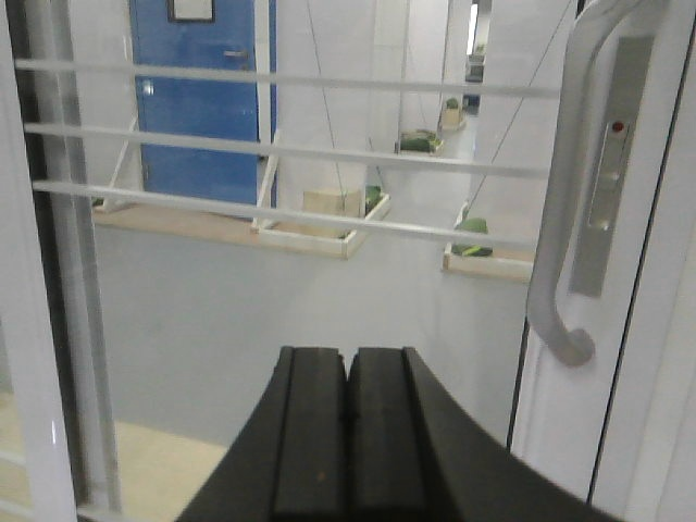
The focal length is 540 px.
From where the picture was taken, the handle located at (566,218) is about 42.0cm away.
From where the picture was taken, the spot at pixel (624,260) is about 46.5cm away.
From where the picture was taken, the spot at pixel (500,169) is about 48.3cm away.
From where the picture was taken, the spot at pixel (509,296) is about 52.9cm away.
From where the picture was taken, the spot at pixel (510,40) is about 45.7cm away.
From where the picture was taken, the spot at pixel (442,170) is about 49.9cm away.
